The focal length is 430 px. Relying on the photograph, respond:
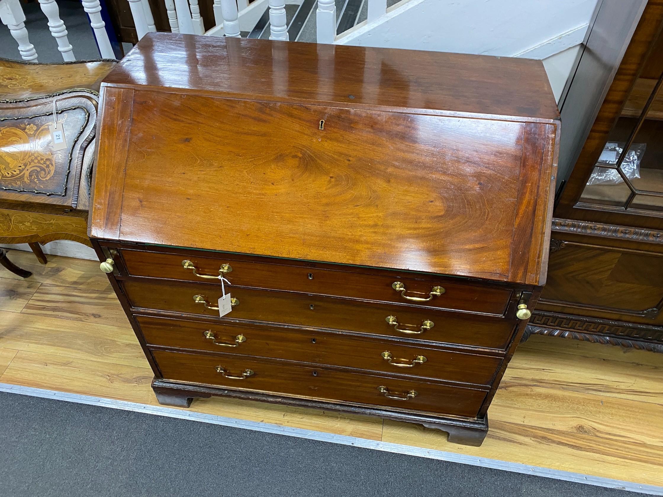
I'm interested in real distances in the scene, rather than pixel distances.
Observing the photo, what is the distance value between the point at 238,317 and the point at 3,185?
884 mm

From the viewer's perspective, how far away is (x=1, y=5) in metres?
1.64

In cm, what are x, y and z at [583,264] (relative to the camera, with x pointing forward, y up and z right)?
(142, -5, 83)

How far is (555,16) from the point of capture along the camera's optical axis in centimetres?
129

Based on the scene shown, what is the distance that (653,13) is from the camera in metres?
1.01

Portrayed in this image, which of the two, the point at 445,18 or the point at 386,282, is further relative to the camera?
the point at 445,18

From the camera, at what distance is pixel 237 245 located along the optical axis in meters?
1.06

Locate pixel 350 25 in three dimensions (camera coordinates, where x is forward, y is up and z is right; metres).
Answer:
(1.73, 0.89, 0.08)

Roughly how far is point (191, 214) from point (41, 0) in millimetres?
1253

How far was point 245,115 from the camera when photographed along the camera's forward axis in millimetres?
1105

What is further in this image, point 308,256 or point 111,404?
point 111,404

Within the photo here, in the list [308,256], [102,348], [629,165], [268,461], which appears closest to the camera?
[308,256]

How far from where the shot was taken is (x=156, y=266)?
1.19 m

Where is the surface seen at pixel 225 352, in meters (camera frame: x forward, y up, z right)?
(1.42, -0.34, -0.35)

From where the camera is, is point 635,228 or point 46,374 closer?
point 635,228

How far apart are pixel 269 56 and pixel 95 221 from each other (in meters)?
0.67

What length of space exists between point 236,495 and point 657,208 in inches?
61.9

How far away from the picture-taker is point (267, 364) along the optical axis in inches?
56.5

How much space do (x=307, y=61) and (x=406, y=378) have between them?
1.00m

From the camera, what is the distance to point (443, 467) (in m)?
1.49

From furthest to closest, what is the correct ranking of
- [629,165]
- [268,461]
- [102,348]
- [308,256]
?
1. [102,348]
2. [268,461]
3. [629,165]
4. [308,256]

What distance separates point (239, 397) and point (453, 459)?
2.57ft

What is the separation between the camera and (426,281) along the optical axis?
42.2 inches
